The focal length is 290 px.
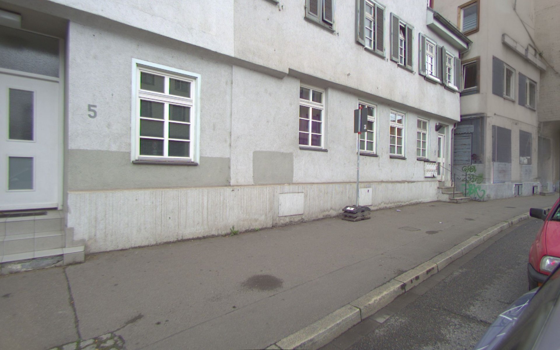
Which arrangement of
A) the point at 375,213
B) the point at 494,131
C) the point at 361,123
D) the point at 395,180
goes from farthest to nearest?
the point at 494,131, the point at 395,180, the point at 361,123, the point at 375,213

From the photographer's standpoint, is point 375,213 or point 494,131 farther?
point 494,131

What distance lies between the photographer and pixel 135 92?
5085mm

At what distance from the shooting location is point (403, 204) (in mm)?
10653

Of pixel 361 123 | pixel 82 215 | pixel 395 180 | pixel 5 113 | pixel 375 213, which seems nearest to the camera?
pixel 82 215

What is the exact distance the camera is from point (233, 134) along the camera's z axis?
623 centimetres

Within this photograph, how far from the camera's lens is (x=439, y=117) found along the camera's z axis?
507 inches

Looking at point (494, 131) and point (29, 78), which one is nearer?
point (29, 78)

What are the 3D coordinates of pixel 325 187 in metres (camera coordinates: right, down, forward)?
(1.34, 0.42, 7.97)

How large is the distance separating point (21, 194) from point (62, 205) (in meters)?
0.79

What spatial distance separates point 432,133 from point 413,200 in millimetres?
3249

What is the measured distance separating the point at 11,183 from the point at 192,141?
295 centimetres

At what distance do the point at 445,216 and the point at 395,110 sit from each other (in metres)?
4.12

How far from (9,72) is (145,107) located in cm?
204

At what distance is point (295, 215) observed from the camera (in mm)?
7251

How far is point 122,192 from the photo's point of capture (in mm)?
4753

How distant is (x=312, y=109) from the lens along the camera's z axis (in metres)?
8.27

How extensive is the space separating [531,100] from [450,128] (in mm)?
5863

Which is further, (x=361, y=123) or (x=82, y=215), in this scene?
(x=361, y=123)

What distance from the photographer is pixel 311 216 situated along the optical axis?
7585 mm

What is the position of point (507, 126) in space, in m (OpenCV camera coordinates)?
(11.35, -2.15, 14.17)

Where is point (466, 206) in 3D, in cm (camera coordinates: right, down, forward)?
(702, 123, 1067)

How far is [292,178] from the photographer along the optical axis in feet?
24.1
